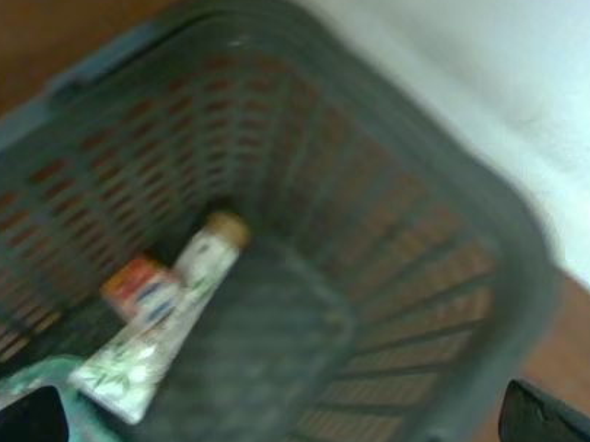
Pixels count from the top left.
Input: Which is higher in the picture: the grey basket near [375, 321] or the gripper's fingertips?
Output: In the picture, the grey basket near [375, 321] appears higher than the gripper's fingertips.
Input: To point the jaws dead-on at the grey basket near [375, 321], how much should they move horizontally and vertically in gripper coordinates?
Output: Aligning the claw with the grey basket near [375, 321] in the end effector's frame takes 0.092m to the right and 0.219m down.
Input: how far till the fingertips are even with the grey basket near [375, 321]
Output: I'd say 0.339m.
